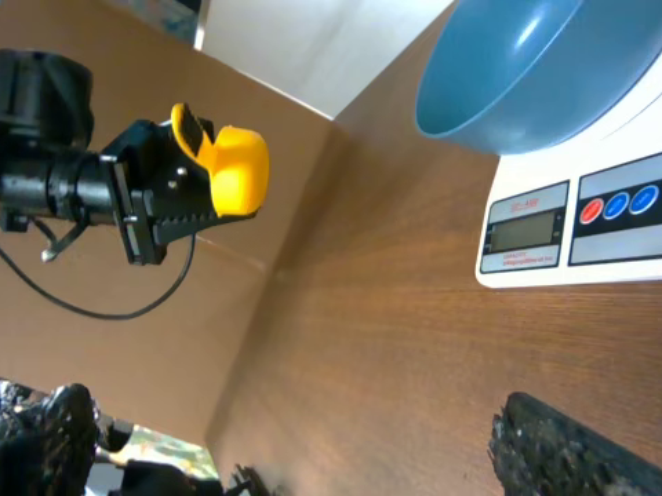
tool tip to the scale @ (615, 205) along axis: 152 millimeters
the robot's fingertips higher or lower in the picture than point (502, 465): higher
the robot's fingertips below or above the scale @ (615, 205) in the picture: below
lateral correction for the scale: right
